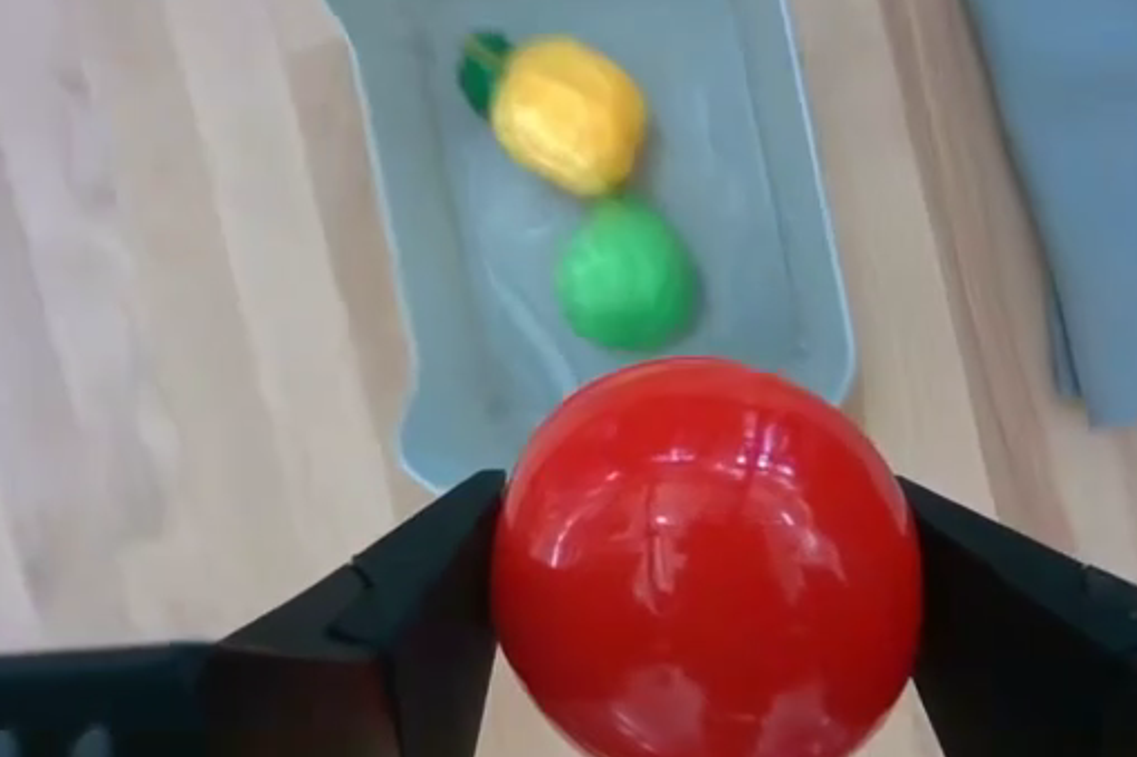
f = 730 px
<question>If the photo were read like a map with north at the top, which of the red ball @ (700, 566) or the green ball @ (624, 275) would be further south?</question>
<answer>the red ball</answer>
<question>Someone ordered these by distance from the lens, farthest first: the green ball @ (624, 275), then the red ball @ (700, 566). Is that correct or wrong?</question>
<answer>correct</answer>
